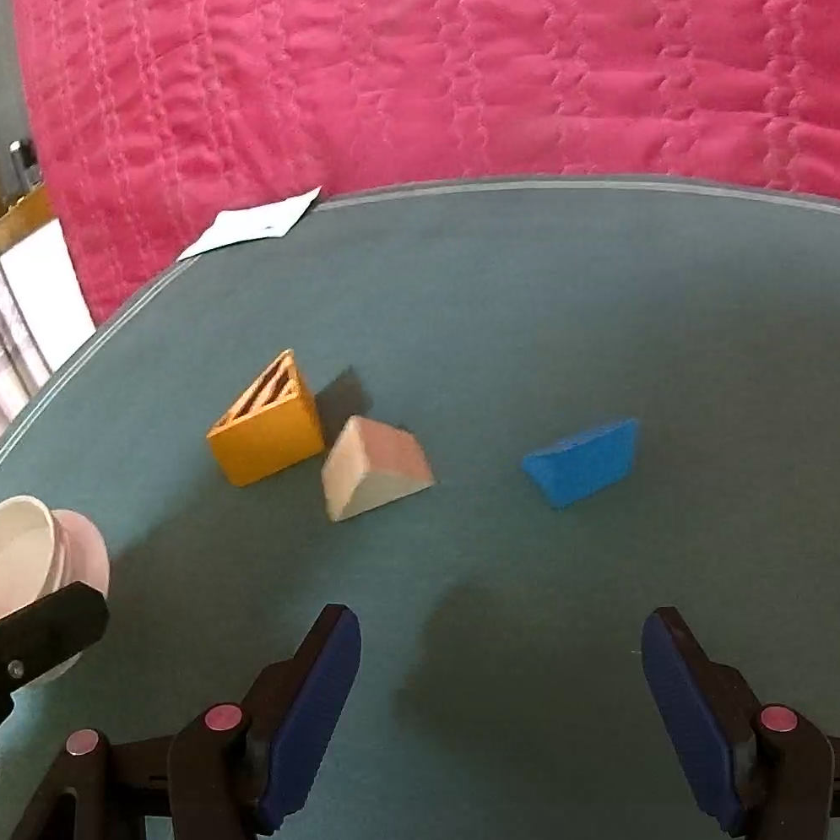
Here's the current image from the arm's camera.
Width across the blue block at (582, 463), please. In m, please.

0.034 meters

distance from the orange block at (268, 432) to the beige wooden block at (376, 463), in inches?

2.0 inches

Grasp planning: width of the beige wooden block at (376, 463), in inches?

1.5 inches

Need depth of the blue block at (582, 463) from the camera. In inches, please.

6.4 inches

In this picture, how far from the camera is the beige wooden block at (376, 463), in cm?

17.2 centimeters

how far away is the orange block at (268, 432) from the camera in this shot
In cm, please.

18.7 centimeters

